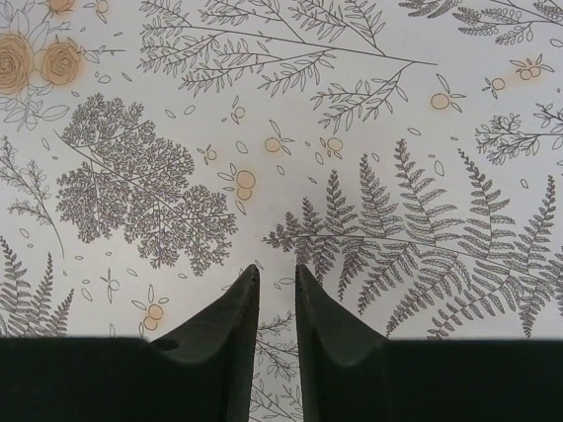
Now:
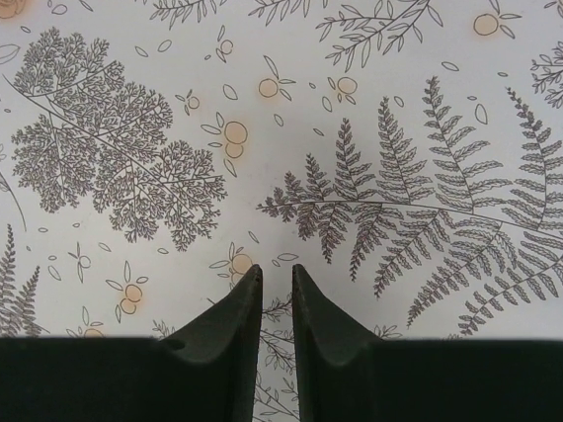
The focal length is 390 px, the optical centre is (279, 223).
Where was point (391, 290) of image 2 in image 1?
[372, 308]
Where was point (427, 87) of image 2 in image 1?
[397, 147]
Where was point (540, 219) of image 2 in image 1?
[488, 251]
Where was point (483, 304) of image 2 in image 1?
[446, 320]
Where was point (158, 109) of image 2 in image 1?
[182, 159]
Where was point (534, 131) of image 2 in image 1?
[480, 182]
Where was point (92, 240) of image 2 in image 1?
[121, 266]
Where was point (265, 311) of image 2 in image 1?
[267, 327]
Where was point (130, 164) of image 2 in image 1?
[157, 203]
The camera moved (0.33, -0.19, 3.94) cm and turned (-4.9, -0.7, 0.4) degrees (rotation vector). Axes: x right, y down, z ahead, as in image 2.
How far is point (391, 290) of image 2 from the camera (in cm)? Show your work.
Same point in image 1: (372, 308)
Lens distortion: small
With the camera's turn undone = (372, 308) rotated by (4.9, 0.7, -0.4) degrees = (376, 273)
Disparity in y = 273 - 290 = -17 px
Pixels from centre = 273 - 223 = 50 px
Depth = (focal length * move down - pixels from centre * move ahead) / disparity = (390 * (-0.19) - 50 * 3.94) / (-17) = (-74.1 - 197) / (-17) = -271.1 / (-17) = 15.9 cm
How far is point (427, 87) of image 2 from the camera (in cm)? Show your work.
Same point in image 1: (397, 147)
Lens distortion: small
With the camera's turn undone = (397, 147) rotated by (4.9, 0.7, -0.4) degrees = (404, 110)
Disparity in x = 404 - 427 = -23 px
Pixels from centre = 404 - 279 = 125 px
Depth = (focal length * move right - pixels from centre * move ahead) / disparity = (390 * 0.33 - 125 * 3.94) / (-23) = (128.7 - 492.5) / (-23) = -363.8 / (-23) = 15.8 cm
